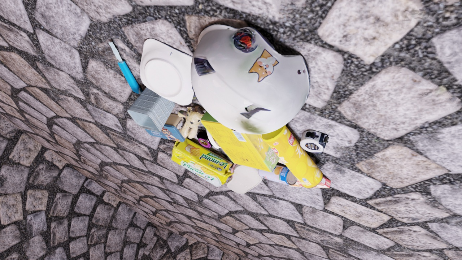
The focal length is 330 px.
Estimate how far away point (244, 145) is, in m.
0.918
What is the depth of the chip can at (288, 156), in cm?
91.1
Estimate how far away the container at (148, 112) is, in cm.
101.3
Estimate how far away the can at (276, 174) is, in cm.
106.9
